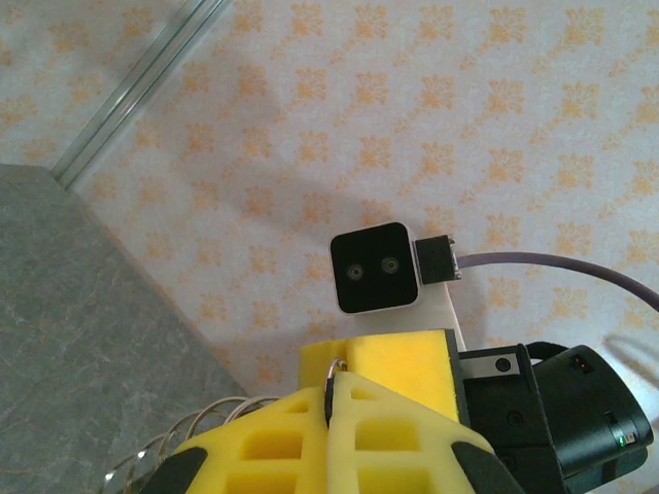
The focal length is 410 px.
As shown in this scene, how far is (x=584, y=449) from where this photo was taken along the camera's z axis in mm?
199

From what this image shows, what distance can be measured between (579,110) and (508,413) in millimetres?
542

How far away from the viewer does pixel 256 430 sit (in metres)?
0.069

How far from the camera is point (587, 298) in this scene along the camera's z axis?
583 millimetres

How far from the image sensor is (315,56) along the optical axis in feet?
1.986

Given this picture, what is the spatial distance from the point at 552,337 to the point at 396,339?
59.3 centimetres

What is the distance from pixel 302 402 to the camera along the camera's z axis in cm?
8.0

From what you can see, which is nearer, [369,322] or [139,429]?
[369,322]

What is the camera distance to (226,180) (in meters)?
0.658

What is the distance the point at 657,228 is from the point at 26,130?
899mm

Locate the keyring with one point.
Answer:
[331,373]

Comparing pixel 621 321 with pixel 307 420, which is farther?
pixel 621 321

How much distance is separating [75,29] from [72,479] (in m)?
0.516

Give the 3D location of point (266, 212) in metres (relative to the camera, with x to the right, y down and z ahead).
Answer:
(-0.094, -0.057, 0.654)

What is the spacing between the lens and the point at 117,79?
0.626m

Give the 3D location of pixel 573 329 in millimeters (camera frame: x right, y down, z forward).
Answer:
(367, 121, 593)

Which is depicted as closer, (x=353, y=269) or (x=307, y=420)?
(x=307, y=420)

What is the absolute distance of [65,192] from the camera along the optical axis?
65.7 centimetres
